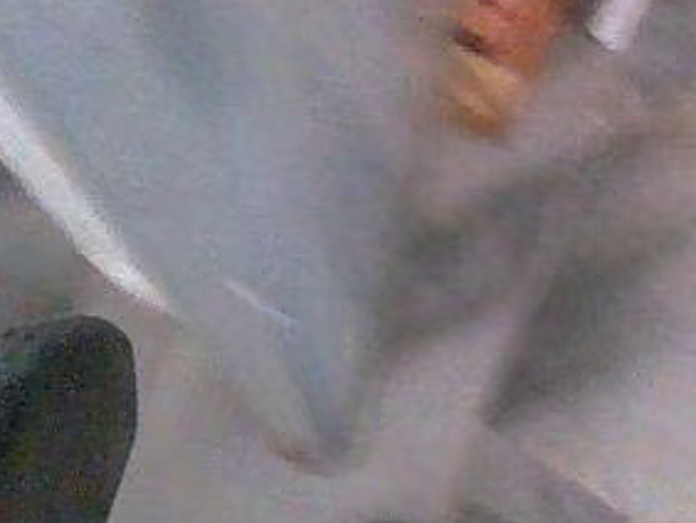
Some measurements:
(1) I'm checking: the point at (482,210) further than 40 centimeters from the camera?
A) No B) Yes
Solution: B
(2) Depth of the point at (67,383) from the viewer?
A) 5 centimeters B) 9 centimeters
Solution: B
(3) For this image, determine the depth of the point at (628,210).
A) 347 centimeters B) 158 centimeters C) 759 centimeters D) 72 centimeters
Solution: D
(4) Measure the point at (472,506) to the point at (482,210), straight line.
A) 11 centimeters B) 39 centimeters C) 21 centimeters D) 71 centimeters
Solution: C
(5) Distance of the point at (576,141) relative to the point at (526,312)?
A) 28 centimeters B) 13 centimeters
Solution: B
